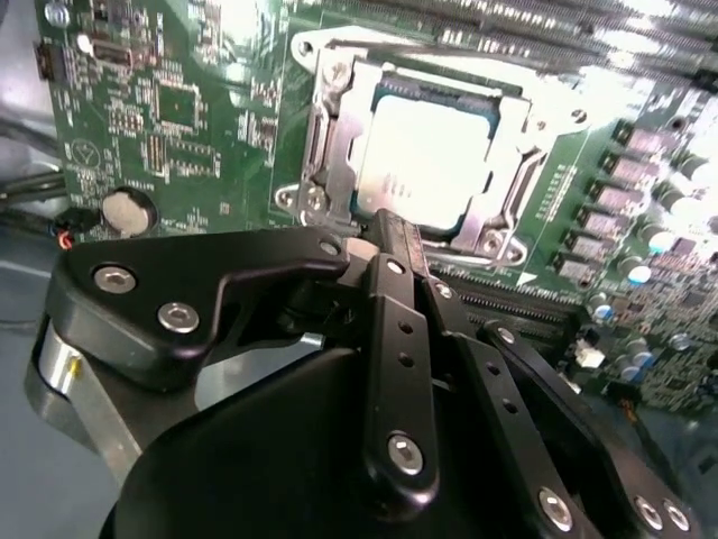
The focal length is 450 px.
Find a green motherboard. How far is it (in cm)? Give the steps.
Pixel: (191, 103)
Edge pixels: (77, 207), (710, 207)
Span in the image = 710 - 77 = 633 px
Real span ≈ 25.5 cm
Distance = focal length * real span / span in the image = 450 * 25.5 / 633 = 18.1 cm
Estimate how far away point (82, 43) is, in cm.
14.7
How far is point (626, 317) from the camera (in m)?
0.187
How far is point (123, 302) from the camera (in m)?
0.071
